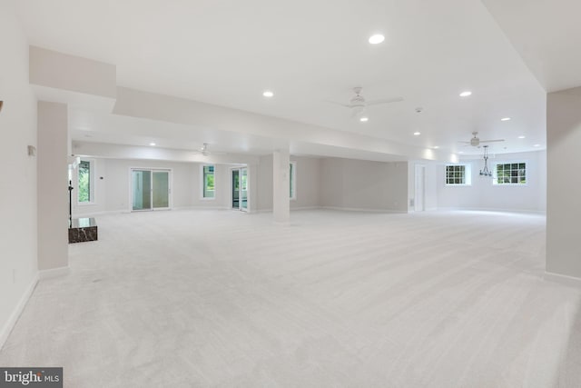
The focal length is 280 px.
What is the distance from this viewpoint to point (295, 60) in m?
3.54

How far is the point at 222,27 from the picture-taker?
111 inches

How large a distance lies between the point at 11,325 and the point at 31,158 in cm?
187

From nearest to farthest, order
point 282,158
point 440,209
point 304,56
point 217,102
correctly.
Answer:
point 304,56 < point 217,102 < point 282,158 < point 440,209

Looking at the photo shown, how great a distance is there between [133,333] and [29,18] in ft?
9.86

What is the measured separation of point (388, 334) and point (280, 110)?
4680mm

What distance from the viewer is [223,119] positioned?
18.3 feet

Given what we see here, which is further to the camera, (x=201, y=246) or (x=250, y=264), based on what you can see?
(x=201, y=246)

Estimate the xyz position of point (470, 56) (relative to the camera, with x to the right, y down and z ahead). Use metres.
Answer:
(2.14, -1.63, 3.38)

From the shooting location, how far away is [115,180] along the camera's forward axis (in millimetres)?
11531

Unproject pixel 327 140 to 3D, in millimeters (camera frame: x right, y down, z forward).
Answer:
(981, -1429, 7586)

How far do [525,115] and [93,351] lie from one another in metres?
8.23

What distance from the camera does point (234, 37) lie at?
300cm

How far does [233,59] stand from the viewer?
11.6 ft

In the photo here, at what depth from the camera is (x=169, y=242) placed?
19.4 ft

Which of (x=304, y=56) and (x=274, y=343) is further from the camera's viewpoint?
(x=304, y=56)

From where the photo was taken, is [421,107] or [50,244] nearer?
[50,244]

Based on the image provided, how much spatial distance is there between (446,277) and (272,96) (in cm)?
382

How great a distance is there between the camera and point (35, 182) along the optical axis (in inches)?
139

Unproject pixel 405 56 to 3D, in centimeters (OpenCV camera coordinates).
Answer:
(137, -164, 339)

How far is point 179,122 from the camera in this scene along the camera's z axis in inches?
198

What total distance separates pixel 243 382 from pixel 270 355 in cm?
30

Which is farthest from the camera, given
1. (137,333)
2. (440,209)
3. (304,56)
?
(440,209)
